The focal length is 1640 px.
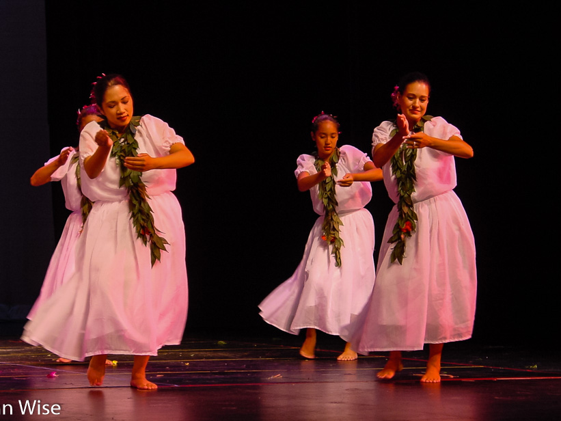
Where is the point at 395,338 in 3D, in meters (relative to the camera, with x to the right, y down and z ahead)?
(0.50, 0.56, 7.23)

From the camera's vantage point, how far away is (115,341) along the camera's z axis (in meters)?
6.47

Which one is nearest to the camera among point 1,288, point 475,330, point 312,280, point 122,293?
point 122,293

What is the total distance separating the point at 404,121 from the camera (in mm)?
6849

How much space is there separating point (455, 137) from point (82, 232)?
65.8 inches

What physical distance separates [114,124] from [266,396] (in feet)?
4.88

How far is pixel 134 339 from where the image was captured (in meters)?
6.49

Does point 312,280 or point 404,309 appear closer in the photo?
point 404,309

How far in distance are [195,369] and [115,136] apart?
174 centimetres

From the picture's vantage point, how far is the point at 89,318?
257 inches

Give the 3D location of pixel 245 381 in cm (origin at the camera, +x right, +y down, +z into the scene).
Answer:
(-15, 74, 709)

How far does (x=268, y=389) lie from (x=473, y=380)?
1.02 metres

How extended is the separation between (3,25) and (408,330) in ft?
33.6

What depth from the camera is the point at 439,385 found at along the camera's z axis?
22.1 feet

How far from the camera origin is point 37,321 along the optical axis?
6.64m

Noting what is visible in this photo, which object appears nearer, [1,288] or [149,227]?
[149,227]

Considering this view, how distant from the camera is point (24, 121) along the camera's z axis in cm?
1671

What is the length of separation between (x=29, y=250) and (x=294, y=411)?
11.6 metres

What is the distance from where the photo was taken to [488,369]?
797 centimetres

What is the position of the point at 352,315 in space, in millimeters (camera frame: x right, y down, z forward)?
(423, 613, 9603)

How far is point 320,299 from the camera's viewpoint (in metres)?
9.74

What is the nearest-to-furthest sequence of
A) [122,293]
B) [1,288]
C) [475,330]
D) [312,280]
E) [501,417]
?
[501,417] < [122,293] < [312,280] < [475,330] < [1,288]
